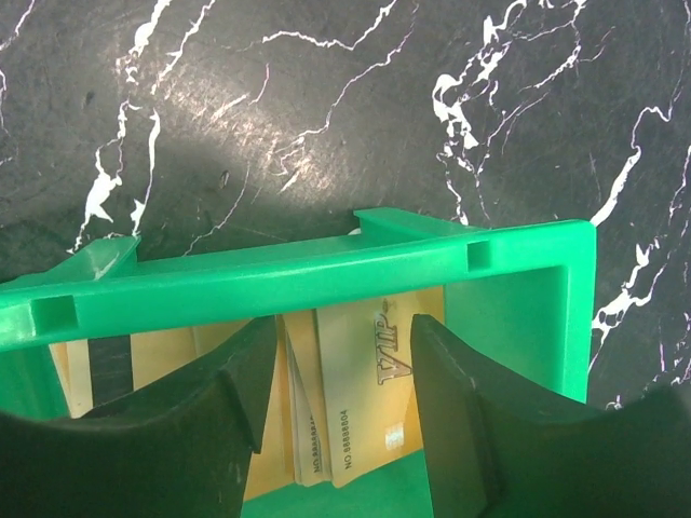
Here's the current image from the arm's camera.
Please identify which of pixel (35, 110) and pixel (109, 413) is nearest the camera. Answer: pixel (109, 413)
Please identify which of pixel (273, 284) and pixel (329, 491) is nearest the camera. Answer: pixel (273, 284)
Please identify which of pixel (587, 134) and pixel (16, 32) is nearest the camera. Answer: pixel (16, 32)
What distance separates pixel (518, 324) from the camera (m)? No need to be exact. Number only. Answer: 0.14
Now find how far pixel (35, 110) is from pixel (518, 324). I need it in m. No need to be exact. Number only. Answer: 0.16
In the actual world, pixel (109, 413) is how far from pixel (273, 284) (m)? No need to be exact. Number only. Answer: 0.04
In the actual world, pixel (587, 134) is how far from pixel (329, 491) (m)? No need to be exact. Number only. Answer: 0.19
